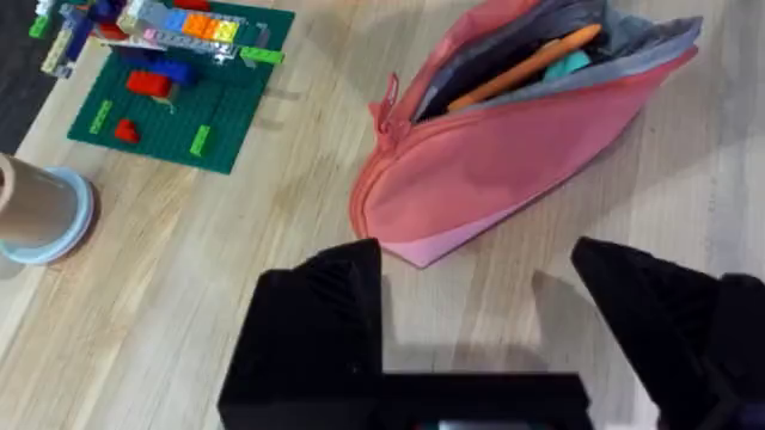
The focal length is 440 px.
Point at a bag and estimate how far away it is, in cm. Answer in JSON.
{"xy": [502, 157], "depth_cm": 24.4}
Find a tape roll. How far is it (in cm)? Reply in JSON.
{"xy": [36, 215], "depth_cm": 30.8}
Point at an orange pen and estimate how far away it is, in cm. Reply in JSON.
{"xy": [526, 67], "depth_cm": 28.5}
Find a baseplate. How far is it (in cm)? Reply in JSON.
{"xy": [181, 100], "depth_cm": 36.9}
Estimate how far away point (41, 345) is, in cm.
32.1
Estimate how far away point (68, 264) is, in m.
0.339
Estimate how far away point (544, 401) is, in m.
0.098
